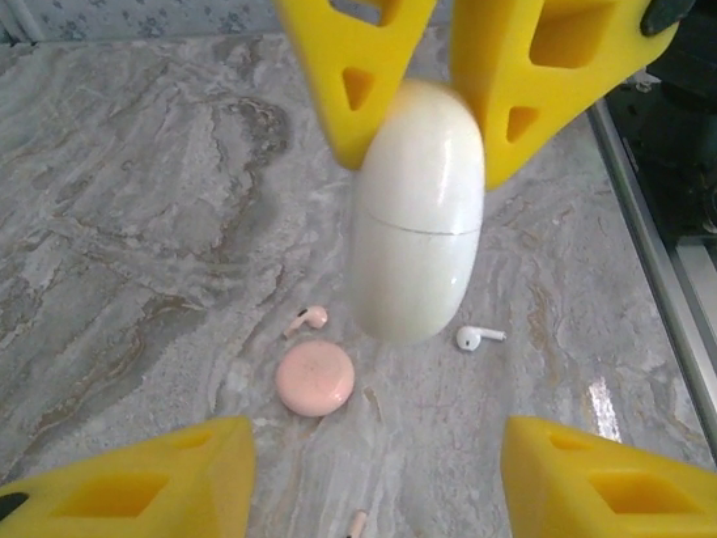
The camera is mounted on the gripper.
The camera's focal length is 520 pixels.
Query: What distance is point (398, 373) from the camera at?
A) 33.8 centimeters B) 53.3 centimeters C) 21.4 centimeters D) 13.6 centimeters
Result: A
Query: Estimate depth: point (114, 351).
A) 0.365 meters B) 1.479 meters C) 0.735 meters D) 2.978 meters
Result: A
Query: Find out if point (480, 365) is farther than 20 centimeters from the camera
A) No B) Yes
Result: B
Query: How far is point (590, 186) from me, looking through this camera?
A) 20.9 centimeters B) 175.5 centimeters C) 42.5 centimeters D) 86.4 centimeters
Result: C
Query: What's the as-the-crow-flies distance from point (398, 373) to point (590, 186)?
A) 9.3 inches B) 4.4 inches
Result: A
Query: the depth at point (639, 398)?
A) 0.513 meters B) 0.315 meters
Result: B
